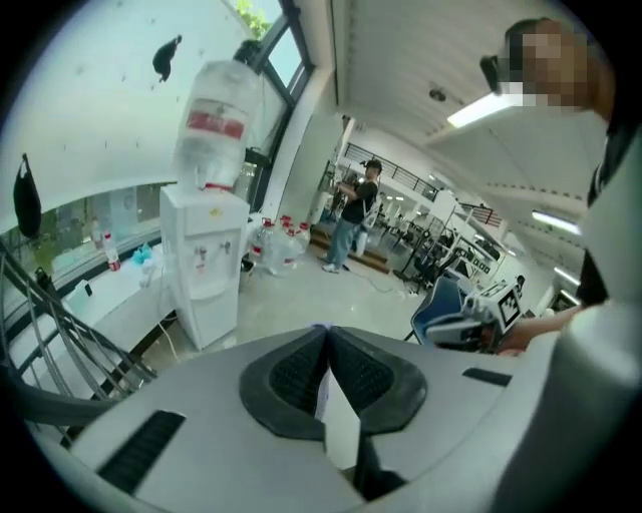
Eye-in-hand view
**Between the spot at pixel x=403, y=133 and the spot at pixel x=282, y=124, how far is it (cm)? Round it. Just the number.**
246

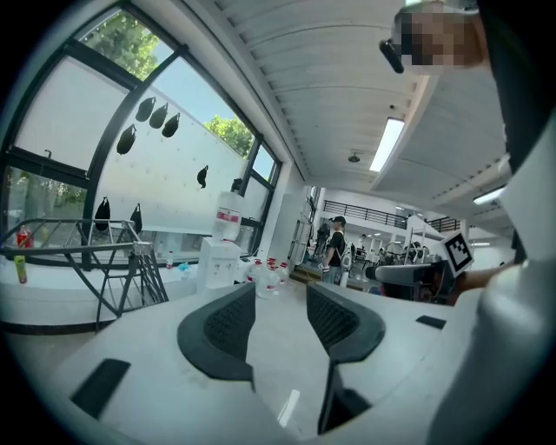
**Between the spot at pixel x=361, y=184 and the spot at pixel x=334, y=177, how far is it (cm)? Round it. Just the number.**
80

